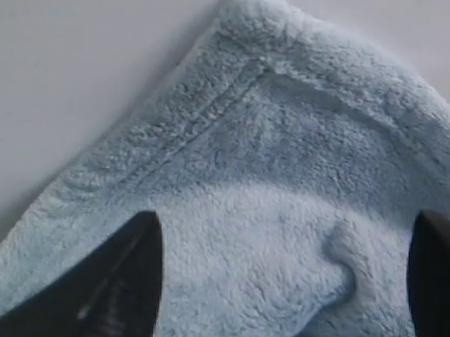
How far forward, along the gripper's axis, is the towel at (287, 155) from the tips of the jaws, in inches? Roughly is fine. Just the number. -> 4
